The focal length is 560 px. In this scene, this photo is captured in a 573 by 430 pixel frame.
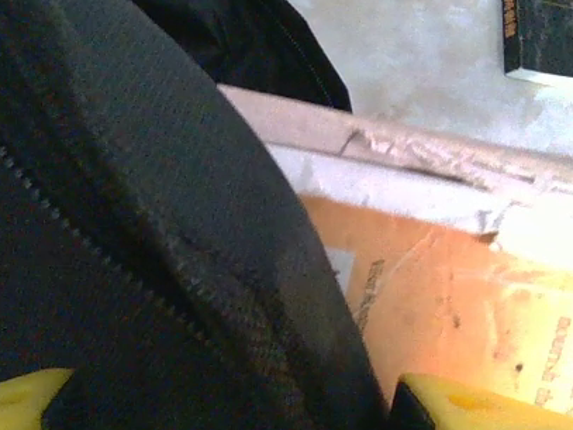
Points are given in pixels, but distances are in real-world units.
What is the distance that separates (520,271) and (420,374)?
0.022 meters

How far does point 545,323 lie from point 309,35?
6.16 inches

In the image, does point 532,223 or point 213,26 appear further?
point 213,26

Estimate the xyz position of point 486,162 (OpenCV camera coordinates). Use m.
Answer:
(0.030, -0.008, 0.085)

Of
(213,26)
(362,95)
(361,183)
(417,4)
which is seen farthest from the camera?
(417,4)

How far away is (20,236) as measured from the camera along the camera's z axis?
0.520ft

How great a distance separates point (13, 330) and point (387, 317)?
11.8 centimetres

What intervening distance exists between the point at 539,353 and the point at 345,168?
0.136 feet

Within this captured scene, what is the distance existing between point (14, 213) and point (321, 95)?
11.9 cm

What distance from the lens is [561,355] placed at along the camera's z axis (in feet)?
0.293

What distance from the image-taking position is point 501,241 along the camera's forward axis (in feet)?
0.277

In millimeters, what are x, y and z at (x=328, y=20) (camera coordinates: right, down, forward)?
(25, -116, 331)

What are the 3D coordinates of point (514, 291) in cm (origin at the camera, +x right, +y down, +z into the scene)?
(3.4, 1.1, 8.6)

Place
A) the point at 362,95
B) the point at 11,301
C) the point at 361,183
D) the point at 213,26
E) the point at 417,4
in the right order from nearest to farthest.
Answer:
the point at 361,183, the point at 11,301, the point at 213,26, the point at 362,95, the point at 417,4

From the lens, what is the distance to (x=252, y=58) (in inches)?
8.32

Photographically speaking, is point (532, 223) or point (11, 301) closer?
point (532, 223)

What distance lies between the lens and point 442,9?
1.210 ft

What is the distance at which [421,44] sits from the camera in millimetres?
359

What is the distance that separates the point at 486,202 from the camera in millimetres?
84

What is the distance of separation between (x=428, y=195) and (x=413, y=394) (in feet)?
0.098

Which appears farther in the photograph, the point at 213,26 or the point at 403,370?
the point at 213,26

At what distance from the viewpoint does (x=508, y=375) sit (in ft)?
0.293

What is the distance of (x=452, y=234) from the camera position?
85mm
